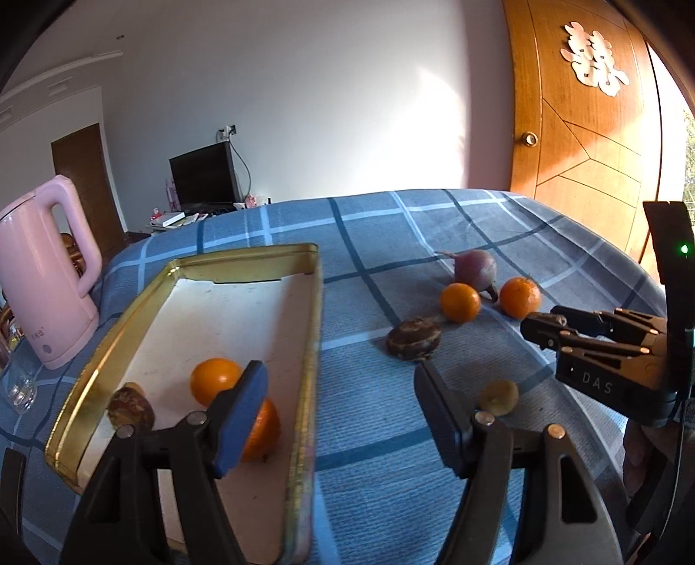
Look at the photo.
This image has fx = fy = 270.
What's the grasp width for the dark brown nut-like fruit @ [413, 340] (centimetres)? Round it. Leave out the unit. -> 4
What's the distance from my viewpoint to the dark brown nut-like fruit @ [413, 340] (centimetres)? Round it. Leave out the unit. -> 19
